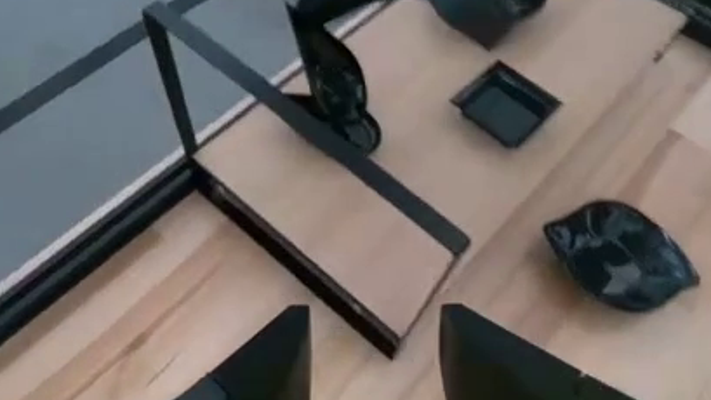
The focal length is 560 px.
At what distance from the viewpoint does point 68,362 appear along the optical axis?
36.3 cm

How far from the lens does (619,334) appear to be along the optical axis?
405 mm

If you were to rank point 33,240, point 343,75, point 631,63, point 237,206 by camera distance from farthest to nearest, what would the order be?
point 33,240 → point 631,63 → point 237,206 → point 343,75

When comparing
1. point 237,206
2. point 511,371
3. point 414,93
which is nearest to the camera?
point 511,371

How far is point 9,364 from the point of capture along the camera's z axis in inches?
14.11

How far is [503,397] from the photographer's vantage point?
0.076m

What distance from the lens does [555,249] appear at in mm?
412

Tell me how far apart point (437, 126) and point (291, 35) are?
1379 mm

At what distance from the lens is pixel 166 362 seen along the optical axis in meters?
0.368

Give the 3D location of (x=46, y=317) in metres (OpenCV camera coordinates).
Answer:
(-0.217, 0.082, 0.378)

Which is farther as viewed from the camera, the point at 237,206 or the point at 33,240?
the point at 33,240

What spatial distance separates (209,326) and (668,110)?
439 mm

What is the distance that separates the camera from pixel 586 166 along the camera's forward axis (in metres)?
0.481

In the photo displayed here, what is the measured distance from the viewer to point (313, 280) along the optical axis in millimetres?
403

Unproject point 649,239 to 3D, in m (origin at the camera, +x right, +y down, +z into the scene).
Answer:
(0.210, 0.029, 0.412)

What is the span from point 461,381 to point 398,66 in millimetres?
393

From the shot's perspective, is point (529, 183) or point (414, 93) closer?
point (529, 183)

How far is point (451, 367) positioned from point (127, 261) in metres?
0.359

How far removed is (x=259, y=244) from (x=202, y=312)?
2.58 inches

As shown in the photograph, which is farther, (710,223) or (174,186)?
(710,223)

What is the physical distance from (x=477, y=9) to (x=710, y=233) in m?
0.314

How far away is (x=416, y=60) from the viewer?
465 mm

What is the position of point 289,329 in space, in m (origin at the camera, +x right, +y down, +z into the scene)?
(-0.011, 0.021, 0.091)
